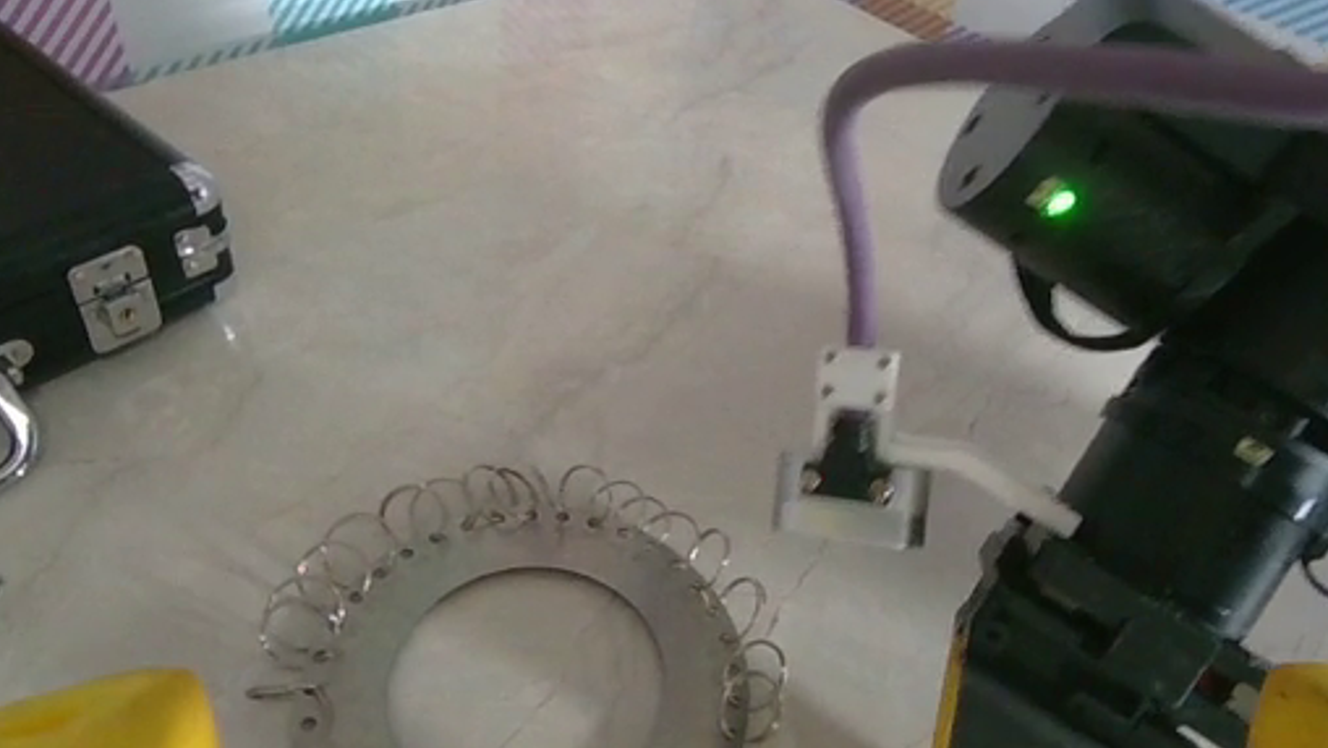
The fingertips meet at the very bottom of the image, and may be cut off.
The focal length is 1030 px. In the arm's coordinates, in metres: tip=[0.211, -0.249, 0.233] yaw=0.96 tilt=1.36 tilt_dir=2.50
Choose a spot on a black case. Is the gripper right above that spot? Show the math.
Black case: at (61, 231)
Spot straight below the gripper: below the image
Error right in the image ~ -0.221 m
Error up in the image ~ 0.262 m
Image right, in the arm's axes = (cos(yaw), sin(yaw)) = (cos(0.96), sin(0.96)) = (0.574, 0.819)
Image up, in the arm's axes = (-sin(yaw), cos(yaw)) = (-0.819, 0.574)
Move = error right * image right + error up * image up = -0.221 * (0.574, 0.819) + 0.262 * (-0.819, 0.574) = (-0.341, -0.031) m
Goal = tip + move = (0.211, -0.249) + (-0.341, -0.031) = (-0.130, -0.280) m
Length of the move = sqrt((-0.341)**2 + (-0.031)**2) = 0.342 m
Lined up (within 0.02 m)? 0.342 >= 0.02, so no
